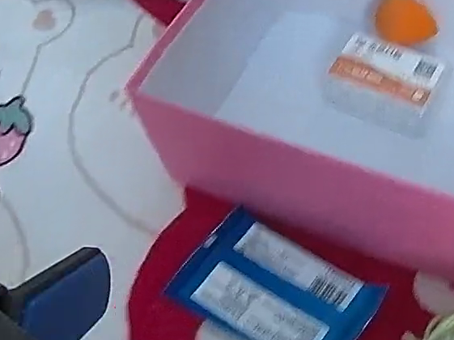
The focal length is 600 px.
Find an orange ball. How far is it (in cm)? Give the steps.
Pixel: (405, 19)
Endpoints: (373, 14), (437, 25)
Size in pixels = √((437 - 373)² + (25 - 14)²) = 65 px
Physical size ≈ 5.0 cm
Distance = focal length · physical size / size in pixels = 600 · 5.0 / 65 = 46.2 cm
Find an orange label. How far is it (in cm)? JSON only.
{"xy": [385, 82], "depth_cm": 42.3}
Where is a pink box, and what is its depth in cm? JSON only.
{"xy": [345, 173], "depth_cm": 30.9}
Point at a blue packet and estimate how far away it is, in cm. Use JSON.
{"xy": [277, 305], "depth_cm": 34.1}
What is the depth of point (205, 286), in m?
0.360
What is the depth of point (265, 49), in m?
0.489
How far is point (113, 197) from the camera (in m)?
0.423
